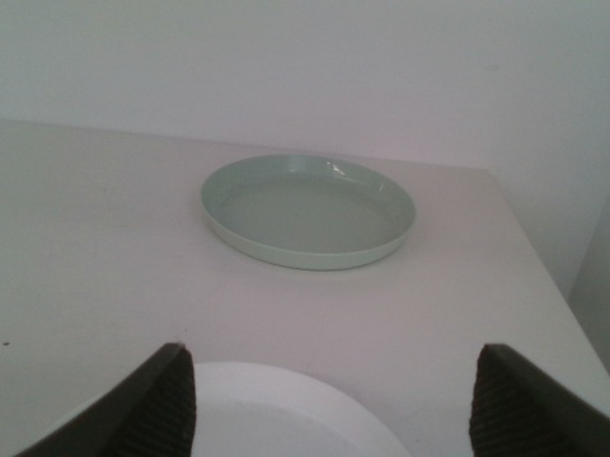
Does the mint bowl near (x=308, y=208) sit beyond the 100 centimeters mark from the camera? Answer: nope
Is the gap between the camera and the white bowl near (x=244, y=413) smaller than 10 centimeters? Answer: nope
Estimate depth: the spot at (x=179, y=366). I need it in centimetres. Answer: That's 10 centimeters.
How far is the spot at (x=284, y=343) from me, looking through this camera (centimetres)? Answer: 37 centimeters from the camera.
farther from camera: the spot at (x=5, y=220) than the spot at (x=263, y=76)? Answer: nope
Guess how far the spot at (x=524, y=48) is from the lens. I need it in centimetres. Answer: The spot at (x=524, y=48) sits about 59 centimeters away.
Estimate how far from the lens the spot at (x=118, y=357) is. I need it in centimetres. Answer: It's 34 centimeters away.
